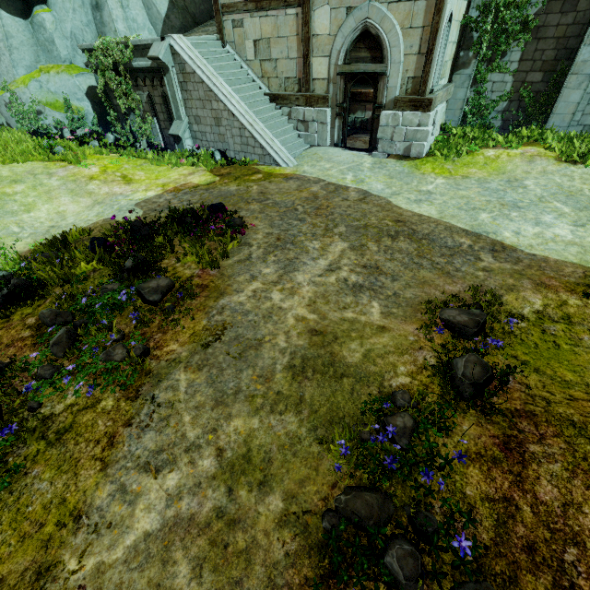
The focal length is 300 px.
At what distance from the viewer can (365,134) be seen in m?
13.0

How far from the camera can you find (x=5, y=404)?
3.78 metres

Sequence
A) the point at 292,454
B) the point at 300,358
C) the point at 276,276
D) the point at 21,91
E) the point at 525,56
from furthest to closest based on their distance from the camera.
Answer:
the point at 21,91 → the point at 525,56 → the point at 276,276 → the point at 300,358 → the point at 292,454

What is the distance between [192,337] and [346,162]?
9074 millimetres

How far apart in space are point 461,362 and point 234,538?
3.12m

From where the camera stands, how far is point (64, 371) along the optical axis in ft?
13.3

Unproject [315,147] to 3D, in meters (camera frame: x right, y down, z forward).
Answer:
(0.85, -6.07, 12.11)

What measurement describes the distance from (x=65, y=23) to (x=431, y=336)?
828 inches

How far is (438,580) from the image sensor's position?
2.31 metres

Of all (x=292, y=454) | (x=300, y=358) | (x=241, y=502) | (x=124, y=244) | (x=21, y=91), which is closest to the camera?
(x=241, y=502)

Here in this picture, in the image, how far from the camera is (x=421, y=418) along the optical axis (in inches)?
130

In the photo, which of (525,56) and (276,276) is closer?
(276,276)

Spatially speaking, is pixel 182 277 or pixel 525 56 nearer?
pixel 182 277

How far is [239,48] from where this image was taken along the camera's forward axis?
38.9 feet

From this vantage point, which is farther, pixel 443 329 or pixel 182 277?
pixel 182 277

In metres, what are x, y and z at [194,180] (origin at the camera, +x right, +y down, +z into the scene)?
(-3.44, -3.94, 10.13)

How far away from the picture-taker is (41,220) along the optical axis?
8.38 meters

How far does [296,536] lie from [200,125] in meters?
13.2

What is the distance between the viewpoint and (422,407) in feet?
11.5

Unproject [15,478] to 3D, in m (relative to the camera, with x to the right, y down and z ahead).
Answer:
(-2.98, 1.96, 3.14)

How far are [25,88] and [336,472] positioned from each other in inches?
823

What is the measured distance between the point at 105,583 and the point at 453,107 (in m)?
16.4

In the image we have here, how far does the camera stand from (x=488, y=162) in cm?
977
